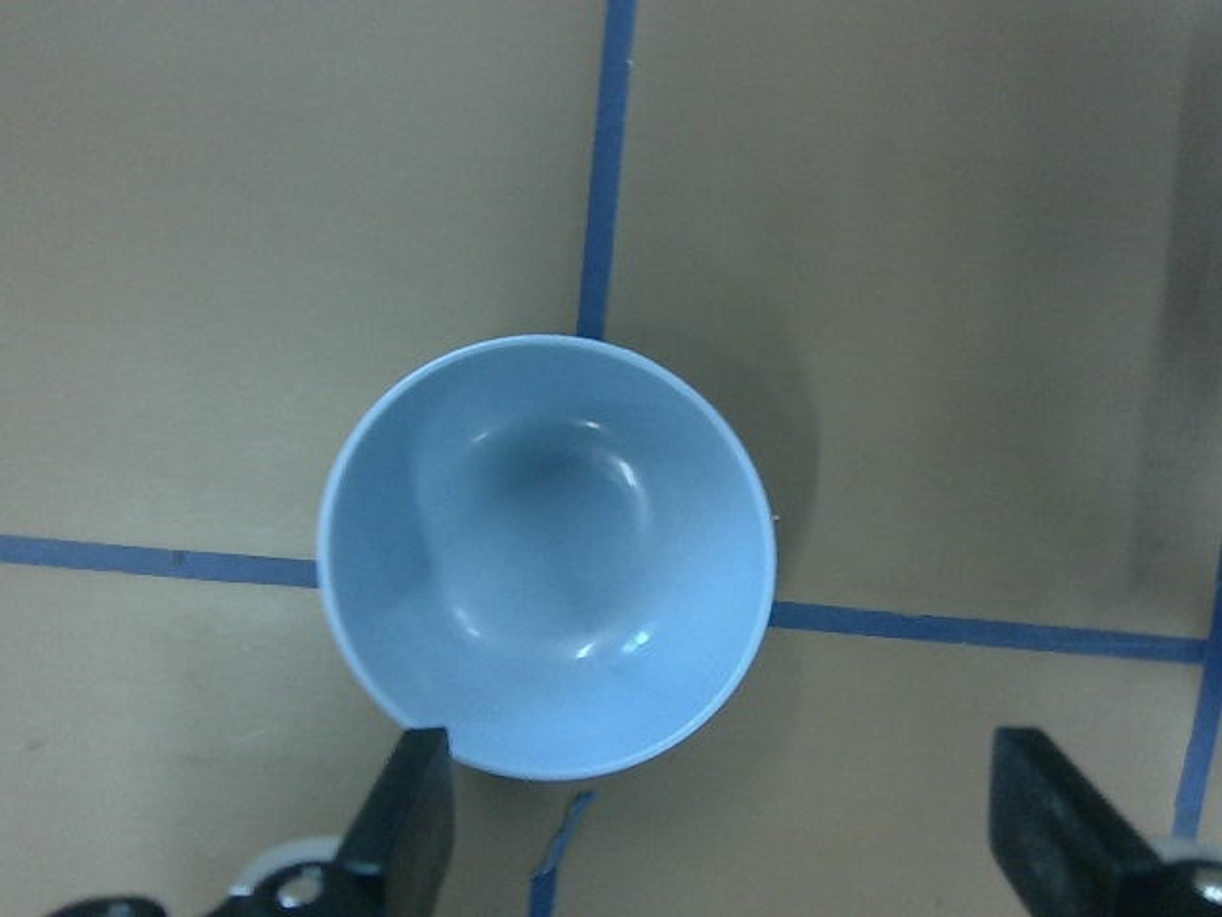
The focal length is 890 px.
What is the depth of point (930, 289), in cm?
31.1
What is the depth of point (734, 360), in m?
0.313
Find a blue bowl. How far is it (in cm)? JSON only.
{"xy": [548, 549], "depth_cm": 31.8}
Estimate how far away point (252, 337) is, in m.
0.309
